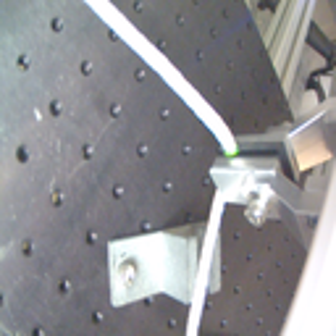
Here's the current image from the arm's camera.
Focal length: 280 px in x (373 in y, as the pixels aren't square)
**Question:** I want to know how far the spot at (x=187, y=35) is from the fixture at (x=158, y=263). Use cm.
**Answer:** 12.1 cm

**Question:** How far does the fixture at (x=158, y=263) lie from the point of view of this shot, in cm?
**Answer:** 16.7 cm

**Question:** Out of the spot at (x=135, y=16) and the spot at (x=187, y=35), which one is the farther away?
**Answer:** the spot at (x=187, y=35)

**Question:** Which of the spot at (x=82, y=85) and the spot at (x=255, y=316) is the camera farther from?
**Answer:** the spot at (x=255, y=316)

